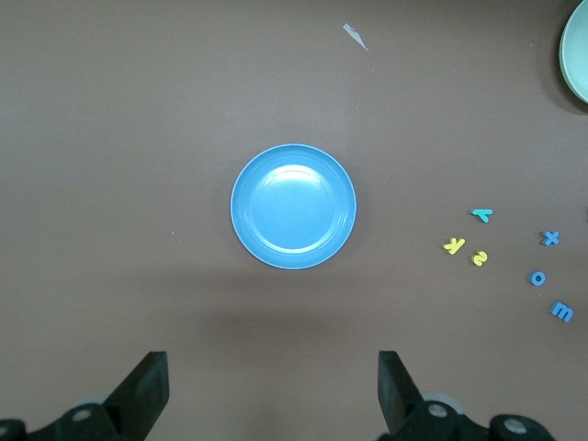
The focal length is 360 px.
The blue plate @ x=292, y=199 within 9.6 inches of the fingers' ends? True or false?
false
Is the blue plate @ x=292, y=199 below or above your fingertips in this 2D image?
above
